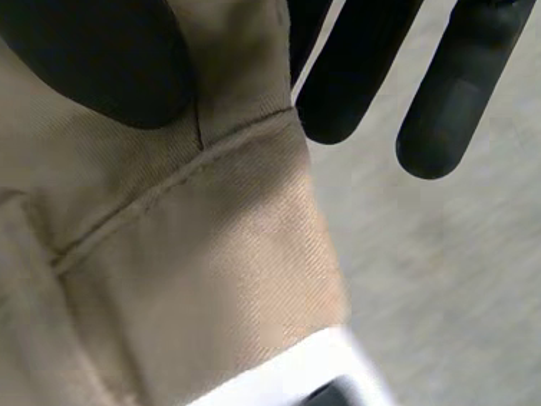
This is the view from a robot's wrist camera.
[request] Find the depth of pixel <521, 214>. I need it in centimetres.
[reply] 62.2 cm.
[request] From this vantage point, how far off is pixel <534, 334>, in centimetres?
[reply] 64.7 cm.
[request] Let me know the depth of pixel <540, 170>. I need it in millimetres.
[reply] 607 mm.
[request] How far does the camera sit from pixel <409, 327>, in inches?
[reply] 27.2 in.
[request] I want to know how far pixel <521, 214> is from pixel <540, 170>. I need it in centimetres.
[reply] 5.2 cm.
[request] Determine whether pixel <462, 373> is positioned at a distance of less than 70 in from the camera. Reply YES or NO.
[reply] YES.
